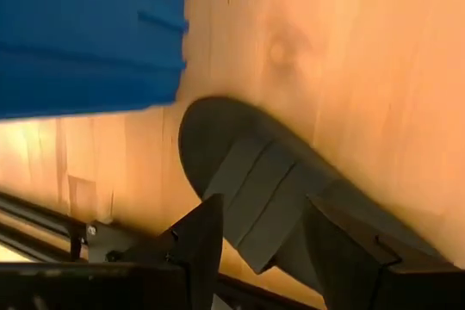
The slide near (x=278, y=202) right of the gripper? Yes or no?
yes
Along the line the hand is pointing, how far ahead of the fingertips does the slide near (x=278, y=202) lie? Reply in plain English.
Close to 8.1 cm.
